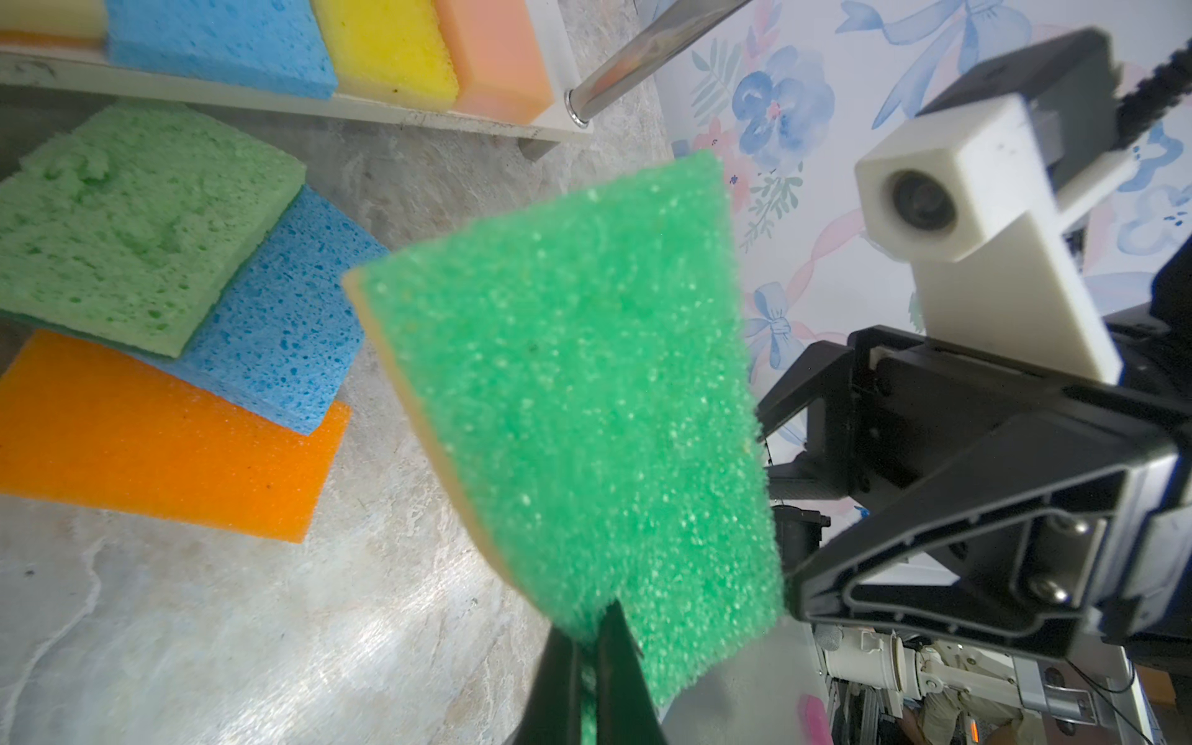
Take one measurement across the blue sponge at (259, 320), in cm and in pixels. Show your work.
True span ≈ 12.1 cm
Edges: (216, 395), (328, 202)
Span in the image = √((328 − 216)² + (395 − 202)²) = 223 px
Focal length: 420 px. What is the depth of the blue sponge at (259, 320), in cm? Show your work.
Depth = focal length × true span / span in the image = 420 × 12.1 / 223 = 22.8 cm
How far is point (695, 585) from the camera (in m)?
0.10
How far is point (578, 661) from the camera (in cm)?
7.4
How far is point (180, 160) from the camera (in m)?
0.19
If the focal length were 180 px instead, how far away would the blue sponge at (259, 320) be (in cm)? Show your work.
Depth = focal length × true span / span in the image = 180 × 12.1 / 223 = 9.8 cm
